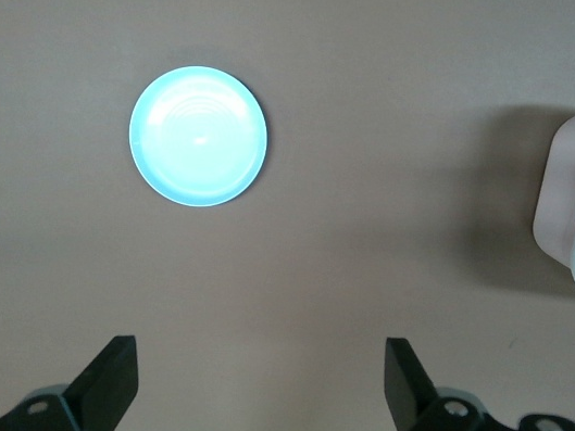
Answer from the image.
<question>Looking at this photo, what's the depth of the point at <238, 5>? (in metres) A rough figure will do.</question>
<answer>about 0.54 metres</answer>
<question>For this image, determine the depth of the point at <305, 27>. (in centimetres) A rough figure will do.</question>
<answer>about 54 centimetres</answer>
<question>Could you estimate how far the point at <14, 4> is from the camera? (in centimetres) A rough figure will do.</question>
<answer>about 54 centimetres</answer>
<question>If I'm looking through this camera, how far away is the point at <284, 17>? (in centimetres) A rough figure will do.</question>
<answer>about 54 centimetres</answer>
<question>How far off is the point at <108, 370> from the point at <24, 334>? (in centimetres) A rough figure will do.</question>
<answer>about 64 centimetres</answer>
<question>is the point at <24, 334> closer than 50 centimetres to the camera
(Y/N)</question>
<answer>N</answer>
